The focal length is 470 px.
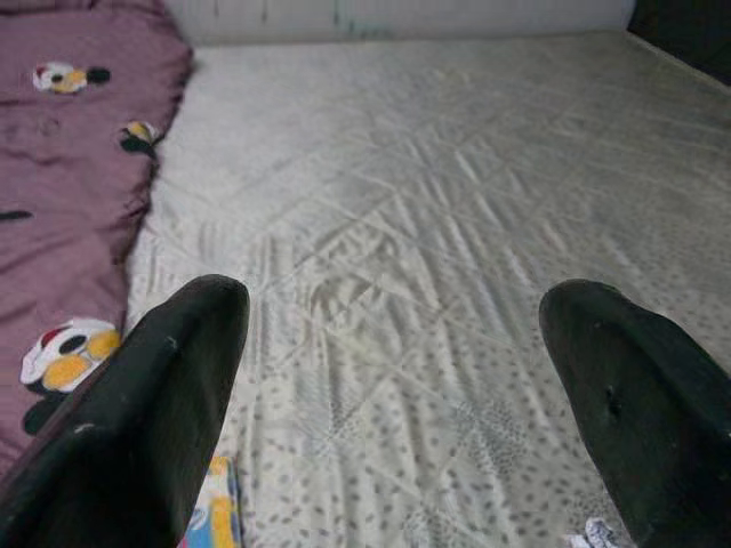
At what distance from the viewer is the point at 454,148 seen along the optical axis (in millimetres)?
815

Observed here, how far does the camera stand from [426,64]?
43.22 inches

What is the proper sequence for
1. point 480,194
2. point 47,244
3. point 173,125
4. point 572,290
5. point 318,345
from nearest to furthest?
point 572,290 → point 318,345 → point 47,244 → point 480,194 → point 173,125

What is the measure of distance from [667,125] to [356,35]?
0.768 metres

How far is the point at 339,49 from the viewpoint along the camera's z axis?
45.58 inches

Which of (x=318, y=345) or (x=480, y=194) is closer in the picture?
(x=318, y=345)

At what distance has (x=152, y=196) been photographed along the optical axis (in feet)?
2.302

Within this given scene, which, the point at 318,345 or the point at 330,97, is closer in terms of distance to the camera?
the point at 318,345

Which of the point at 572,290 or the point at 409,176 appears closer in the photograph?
the point at 572,290

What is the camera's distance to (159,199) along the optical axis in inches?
27.44

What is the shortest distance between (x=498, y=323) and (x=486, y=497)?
197mm

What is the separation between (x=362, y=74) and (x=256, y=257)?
2.052ft

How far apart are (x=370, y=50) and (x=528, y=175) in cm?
61.7

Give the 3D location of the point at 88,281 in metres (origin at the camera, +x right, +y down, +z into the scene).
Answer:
(-0.321, 0.007, 0.533)

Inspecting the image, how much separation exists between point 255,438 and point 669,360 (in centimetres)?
41.5

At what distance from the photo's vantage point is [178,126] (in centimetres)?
86.0

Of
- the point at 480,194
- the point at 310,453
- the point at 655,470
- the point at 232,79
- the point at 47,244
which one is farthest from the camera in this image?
the point at 232,79

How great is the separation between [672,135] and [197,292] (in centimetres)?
102.7

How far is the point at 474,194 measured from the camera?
28.12 inches

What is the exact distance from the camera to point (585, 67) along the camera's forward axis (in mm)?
1102

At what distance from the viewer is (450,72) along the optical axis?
3.500 ft

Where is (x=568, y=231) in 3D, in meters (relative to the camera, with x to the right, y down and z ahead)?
(0.283, -0.062, 0.655)

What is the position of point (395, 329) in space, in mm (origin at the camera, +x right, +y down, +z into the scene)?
(31, 61, 521)
